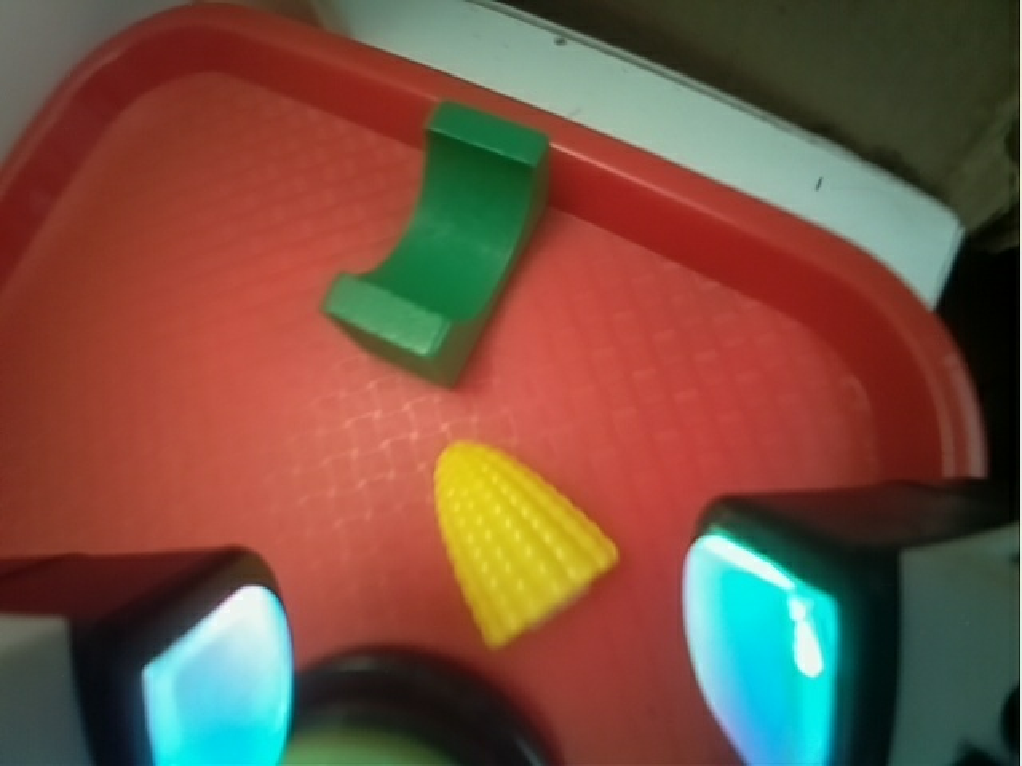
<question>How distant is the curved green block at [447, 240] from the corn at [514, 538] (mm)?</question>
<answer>That's roughly 77 mm.</answer>
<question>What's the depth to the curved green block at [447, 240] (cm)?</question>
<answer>Roughly 13.7 cm.</answer>
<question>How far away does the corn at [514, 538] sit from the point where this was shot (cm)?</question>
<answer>Approximately 10.5 cm.</answer>
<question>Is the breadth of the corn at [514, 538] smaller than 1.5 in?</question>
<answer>Yes</answer>
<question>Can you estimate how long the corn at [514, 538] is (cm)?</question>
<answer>Roughly 4.3 cm at its longest.</answer>
